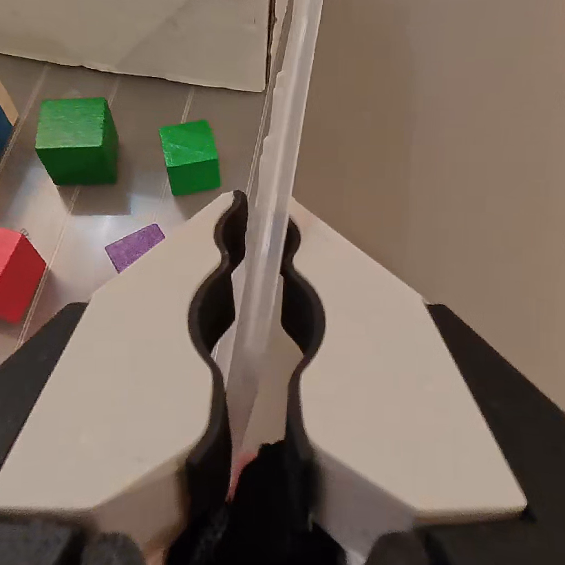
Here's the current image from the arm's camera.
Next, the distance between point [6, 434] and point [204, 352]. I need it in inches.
1.3
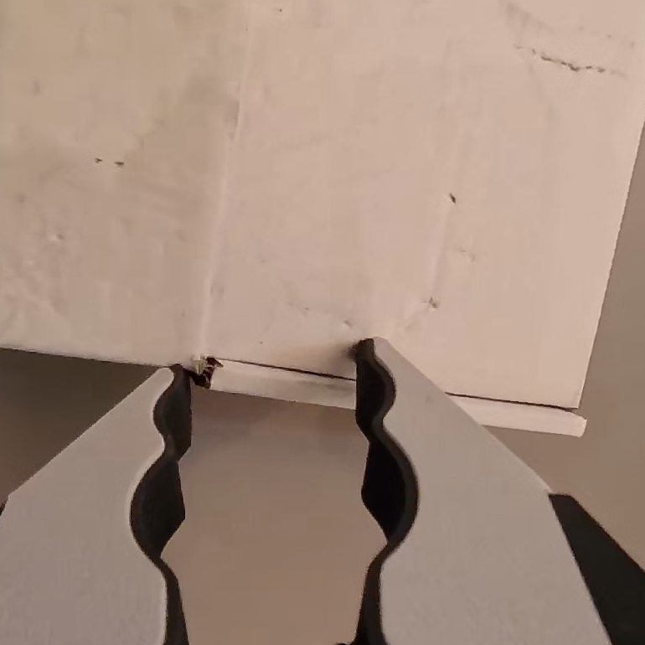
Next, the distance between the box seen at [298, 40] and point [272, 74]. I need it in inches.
0.3
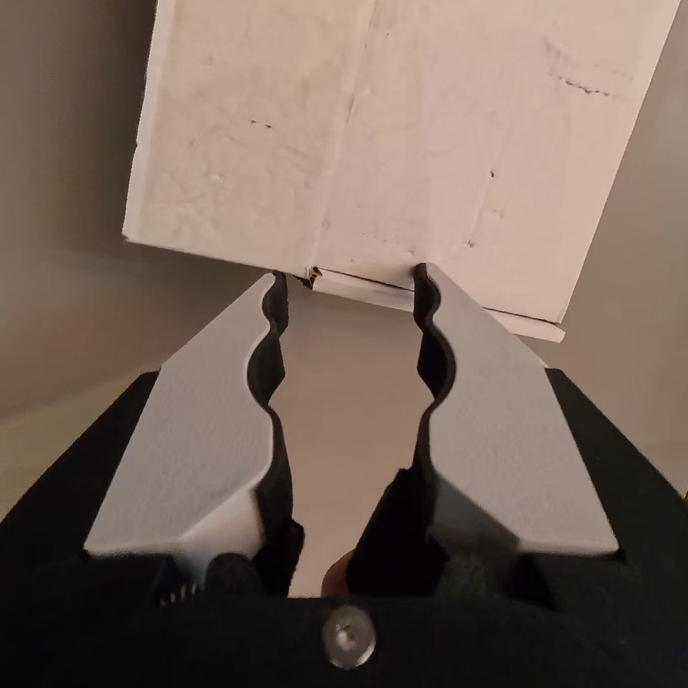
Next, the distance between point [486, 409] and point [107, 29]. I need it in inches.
6.3
